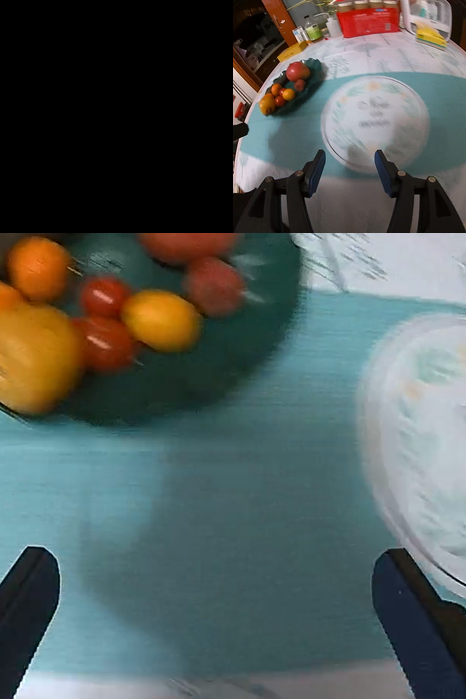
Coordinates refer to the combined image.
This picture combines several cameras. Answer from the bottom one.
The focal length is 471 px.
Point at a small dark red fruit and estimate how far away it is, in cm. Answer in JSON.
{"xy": [215, 286], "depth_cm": 25.5}
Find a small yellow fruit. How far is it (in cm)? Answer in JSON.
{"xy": [161, 320], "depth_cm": 24.0}
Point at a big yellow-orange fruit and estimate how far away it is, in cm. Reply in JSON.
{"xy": [26, 368], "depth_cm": 19.5}
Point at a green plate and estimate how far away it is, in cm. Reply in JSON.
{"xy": [259, 342], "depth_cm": 25.0}
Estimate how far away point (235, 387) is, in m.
0.261
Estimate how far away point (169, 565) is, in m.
0.217
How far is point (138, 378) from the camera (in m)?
0.250
